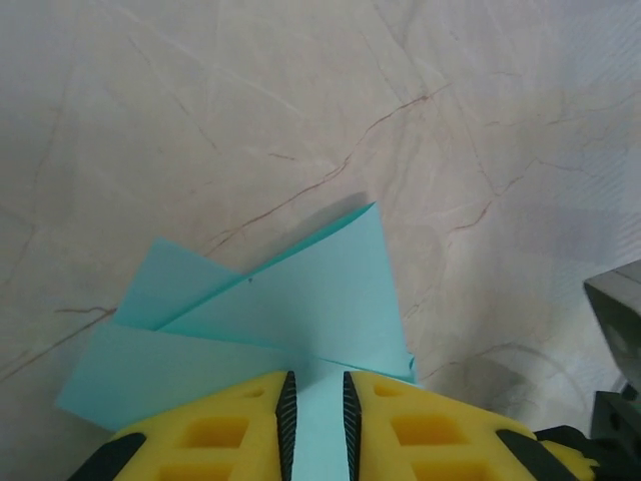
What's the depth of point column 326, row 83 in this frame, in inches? About 3.5 inches.
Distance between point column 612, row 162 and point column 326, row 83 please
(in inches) ~9.3 inches
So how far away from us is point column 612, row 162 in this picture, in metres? I'd say 0.239 metres.
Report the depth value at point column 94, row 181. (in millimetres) Around 62 millimetres.
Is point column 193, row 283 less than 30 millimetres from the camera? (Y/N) N
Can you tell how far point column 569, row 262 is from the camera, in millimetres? 216 millimetres.
